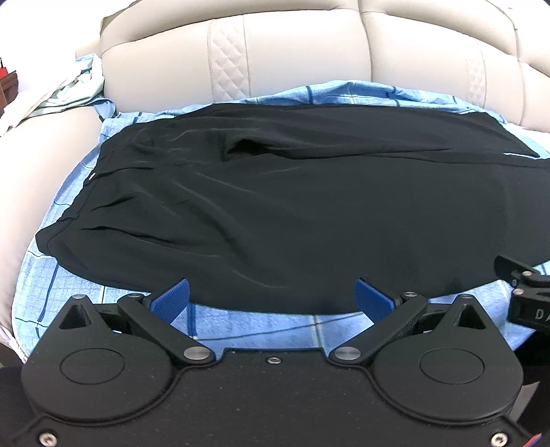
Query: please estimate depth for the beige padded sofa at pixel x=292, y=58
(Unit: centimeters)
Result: Around 47.9 centimetres.
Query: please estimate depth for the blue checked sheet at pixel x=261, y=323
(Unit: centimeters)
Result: Around 20.1 centimetres.
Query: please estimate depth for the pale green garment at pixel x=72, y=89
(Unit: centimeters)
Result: Around 43.1 centimetres.
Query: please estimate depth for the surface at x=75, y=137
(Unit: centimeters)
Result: Around 40.4 centimetres.
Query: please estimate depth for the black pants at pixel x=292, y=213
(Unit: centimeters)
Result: Around 26.7 centimetres.
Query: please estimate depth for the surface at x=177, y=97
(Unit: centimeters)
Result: Around 50.6 centimetres.
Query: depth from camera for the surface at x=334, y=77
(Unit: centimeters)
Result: Its depth is about 50.4 centimetres.
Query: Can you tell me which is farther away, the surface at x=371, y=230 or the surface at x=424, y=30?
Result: The surface at x=424, y=30 is the more distant one.
